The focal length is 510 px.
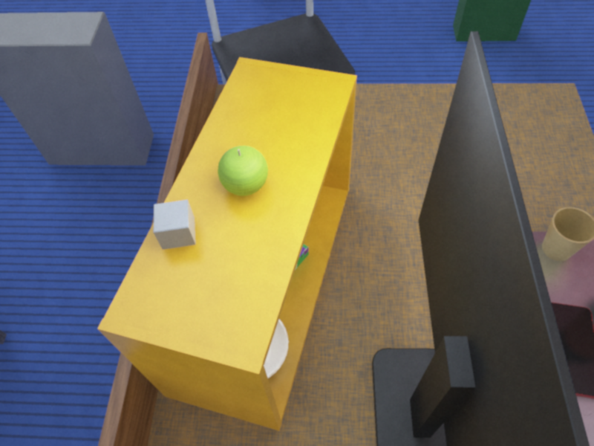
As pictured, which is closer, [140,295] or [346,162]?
[140,295]

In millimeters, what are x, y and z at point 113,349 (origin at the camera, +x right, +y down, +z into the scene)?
(-635, 439, 1763)

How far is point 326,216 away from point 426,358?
0.319 m

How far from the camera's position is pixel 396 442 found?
29.63 inches

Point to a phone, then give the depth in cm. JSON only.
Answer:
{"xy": [578, 345], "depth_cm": 82.2}

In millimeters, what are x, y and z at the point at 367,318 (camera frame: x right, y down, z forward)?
(121, 164, 875)

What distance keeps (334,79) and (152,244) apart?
37.4cm

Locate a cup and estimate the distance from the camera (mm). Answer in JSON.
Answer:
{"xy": [571, 229], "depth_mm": 910}

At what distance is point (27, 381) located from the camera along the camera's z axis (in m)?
1.714

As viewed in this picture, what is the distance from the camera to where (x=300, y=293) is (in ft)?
2.928

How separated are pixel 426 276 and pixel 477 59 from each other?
362 mm

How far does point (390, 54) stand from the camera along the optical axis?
8.349 feet

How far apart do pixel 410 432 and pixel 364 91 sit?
29.47 inches

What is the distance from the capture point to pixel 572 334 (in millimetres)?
832

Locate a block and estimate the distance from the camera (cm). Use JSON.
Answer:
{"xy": [174, 224], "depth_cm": 59.7}

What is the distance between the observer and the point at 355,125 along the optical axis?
1.124 m

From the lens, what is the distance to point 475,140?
53.1 cm

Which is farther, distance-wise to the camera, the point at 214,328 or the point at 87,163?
the point at 87,163

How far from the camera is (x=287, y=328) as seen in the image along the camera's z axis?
0.857 m

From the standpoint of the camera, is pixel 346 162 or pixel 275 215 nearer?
pixel 275 215
